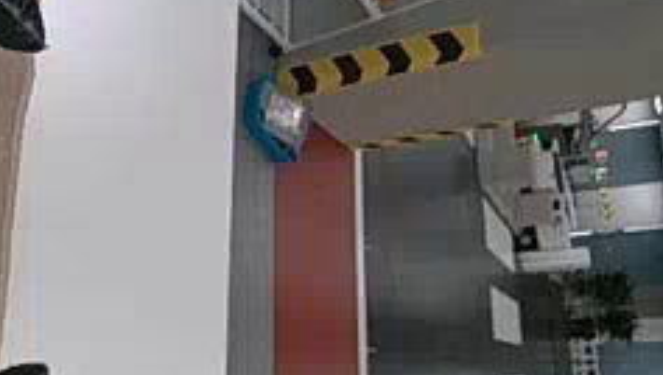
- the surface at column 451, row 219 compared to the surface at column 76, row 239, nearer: The surface at column 76, row 239.
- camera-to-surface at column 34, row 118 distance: 1 foot.
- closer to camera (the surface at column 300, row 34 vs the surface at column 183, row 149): The surface at column 183, row 149.
